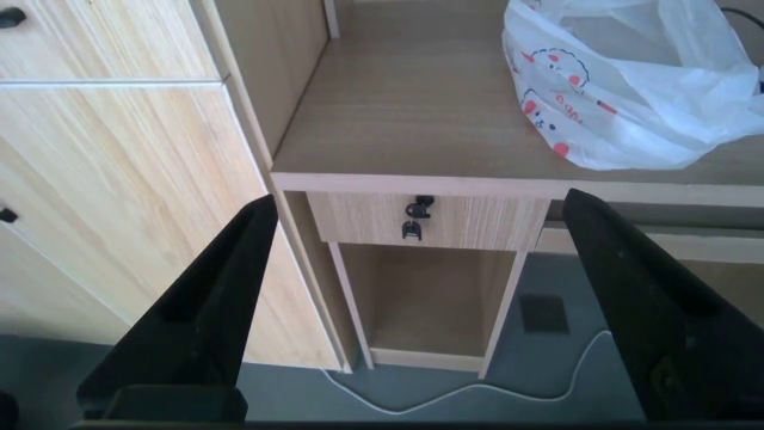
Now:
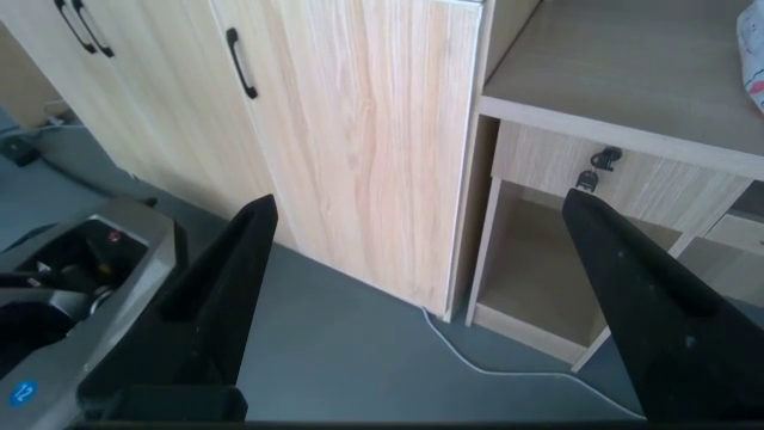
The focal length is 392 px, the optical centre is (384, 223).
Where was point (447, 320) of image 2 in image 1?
[348, 371]
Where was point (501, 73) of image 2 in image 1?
[291, 138]
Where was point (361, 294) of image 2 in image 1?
[250, 375]
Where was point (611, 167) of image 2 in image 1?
[428, 214]
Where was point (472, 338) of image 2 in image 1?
[378, 382]
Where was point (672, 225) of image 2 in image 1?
[504, 247]
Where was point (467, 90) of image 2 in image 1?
[253, 169]
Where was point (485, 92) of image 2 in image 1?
[275, 167]
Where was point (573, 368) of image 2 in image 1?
[480, 375]
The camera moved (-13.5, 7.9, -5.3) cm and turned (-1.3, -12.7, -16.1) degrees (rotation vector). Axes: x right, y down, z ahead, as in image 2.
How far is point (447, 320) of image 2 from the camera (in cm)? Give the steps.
In image 1: (348, 371)
Lens distortion: small
With the camera's turn undone = (348, 371) rotated by (1.3, 12.7, 16.1) degrees = (396, 357)
Shift in x = 396 - 447 = -51 px
Pixels from centre = 396 - 384 = 12 px
Depth = (focal length * move right - pixels from centre * move ahead) / shift = (392 * (-13.5) - 12 * (-5.3)) / (-51) = (-5292 - (-63.6)) / (-51) = -5228.4 / (-51) = 102.5 cm
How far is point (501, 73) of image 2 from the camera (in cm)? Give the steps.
In image 1: (291, 138)
Lens distortion: small
With the camera's turn undone = (291, 138) rotated by (1.3, 12.7, 16.1) degrees = (406, 120)
Shift in x = 406 - 501 = -95 px
Pixels from centre = 406 - 384 = 22 px
Depth = (focal length * move right - pixels from centre * move ahead) / shift = (392 * (-13.5) - 22 * (-5.3)) / (-95) = (-5292 - (-116.6)) / (-95) = -5175.4 / (-95) = 54.5 cm
